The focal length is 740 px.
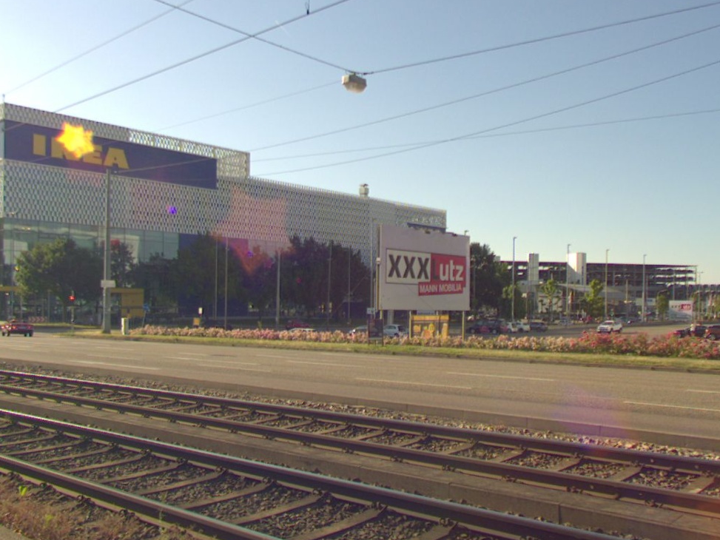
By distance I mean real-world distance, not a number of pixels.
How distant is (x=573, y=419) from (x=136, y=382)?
9.37m

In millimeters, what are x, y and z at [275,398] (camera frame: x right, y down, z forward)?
(-1505, 2214, 12983)

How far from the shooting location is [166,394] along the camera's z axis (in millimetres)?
12958

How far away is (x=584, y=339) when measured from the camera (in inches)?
1196

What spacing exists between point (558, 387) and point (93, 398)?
912 cm

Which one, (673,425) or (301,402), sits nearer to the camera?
(673,425)

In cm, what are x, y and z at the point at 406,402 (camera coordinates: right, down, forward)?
(76, 214, 1228)

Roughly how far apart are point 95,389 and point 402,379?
6.76 m

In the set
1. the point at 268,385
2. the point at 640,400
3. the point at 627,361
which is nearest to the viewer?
the point at 640,400

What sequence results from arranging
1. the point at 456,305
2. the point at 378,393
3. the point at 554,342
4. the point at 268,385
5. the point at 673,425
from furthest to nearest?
1. the point at 456,305
2. the point at 554,342
3. the point at 268,385
4. the point at 378,393
5. the point at 673,425

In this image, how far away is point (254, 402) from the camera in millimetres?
11513

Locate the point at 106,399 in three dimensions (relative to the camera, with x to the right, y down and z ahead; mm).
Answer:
(-4666, 2310, 13291)

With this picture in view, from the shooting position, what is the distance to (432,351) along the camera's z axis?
94.7 ft

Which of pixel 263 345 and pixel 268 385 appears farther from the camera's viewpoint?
pixel 263 345

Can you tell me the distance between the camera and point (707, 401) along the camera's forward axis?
1302 cm

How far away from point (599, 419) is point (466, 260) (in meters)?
32.4

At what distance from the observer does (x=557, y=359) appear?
25.0 metres

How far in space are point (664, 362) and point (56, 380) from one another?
1749 centimetres

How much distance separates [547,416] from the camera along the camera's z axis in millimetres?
10562

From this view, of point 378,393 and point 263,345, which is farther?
point 263,345

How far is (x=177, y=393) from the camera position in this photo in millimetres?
12688

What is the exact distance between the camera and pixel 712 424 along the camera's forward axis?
399 inches

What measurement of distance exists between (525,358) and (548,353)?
479 cm
